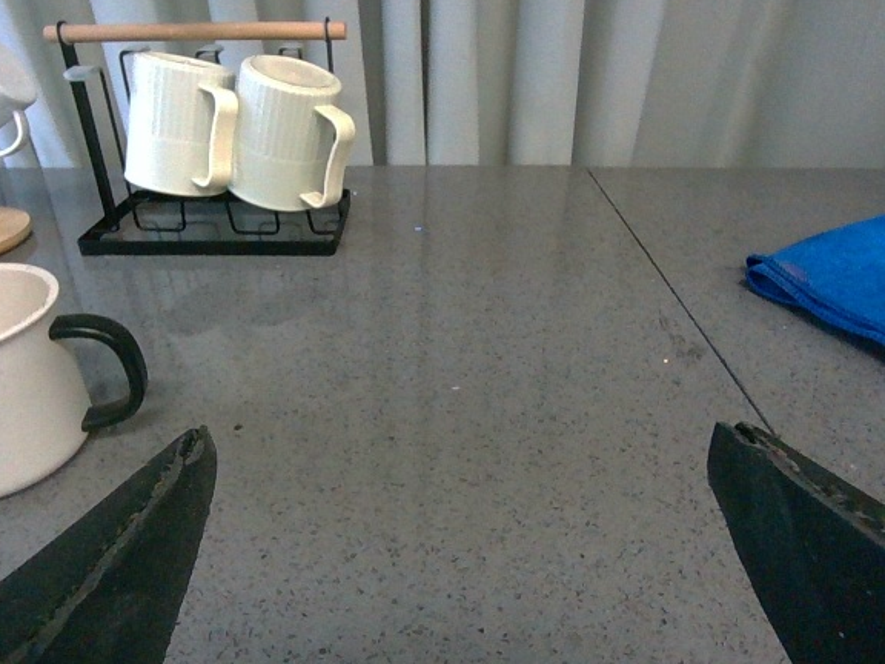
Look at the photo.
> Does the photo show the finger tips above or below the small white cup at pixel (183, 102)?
below
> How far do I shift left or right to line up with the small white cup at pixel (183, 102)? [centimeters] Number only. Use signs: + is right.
-16.6
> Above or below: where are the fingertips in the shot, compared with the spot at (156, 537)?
above
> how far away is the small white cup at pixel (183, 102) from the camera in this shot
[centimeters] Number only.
45.4
